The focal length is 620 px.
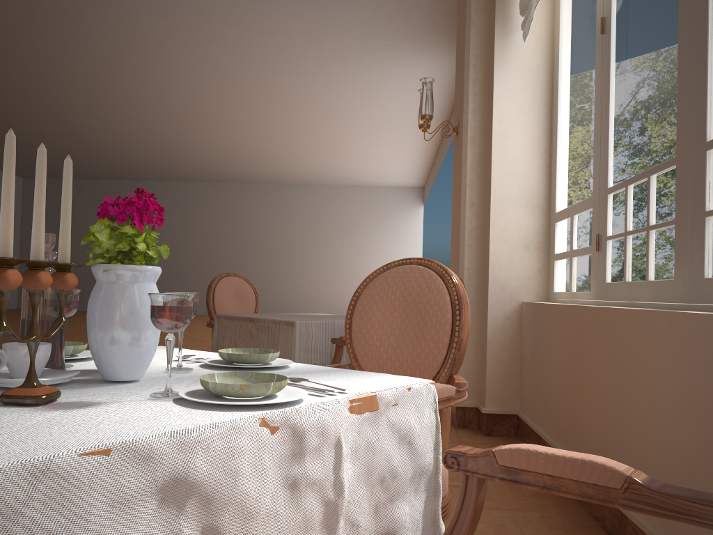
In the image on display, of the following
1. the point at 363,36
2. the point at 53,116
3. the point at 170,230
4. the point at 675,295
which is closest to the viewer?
the point at 675,295

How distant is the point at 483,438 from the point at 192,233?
1620 cm

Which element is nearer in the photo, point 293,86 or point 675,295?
point 675,295

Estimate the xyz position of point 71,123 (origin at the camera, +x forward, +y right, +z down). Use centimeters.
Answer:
(1230, -568, -301)

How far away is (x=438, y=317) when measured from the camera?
1.63 m

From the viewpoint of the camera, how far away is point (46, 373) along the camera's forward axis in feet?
2.99

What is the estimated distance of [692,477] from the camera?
1.60 meters

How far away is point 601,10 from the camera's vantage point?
2851mm

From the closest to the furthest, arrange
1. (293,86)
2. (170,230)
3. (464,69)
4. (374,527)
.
(374,527)
(464,69)
(293,86)
(170,230)

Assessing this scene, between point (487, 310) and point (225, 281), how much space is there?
5.68ft

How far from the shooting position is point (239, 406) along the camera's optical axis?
2.55 feet

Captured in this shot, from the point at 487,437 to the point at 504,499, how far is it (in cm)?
109

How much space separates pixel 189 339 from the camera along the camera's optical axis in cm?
969

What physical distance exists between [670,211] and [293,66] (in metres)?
7.46

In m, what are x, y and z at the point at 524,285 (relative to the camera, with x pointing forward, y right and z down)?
(3.66, 1.00, 0.06)

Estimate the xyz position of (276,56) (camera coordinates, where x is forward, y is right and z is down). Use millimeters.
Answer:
(8399, -1085, -2977)

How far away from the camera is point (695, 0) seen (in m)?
1.97

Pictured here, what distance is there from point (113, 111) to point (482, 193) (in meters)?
9.48

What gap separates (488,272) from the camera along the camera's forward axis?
12.1 ft

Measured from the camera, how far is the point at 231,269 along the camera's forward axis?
1850 centimetres

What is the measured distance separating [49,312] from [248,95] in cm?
978

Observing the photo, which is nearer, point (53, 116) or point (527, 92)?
point (527, 92)

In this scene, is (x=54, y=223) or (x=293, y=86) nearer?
(x=293, y=86)
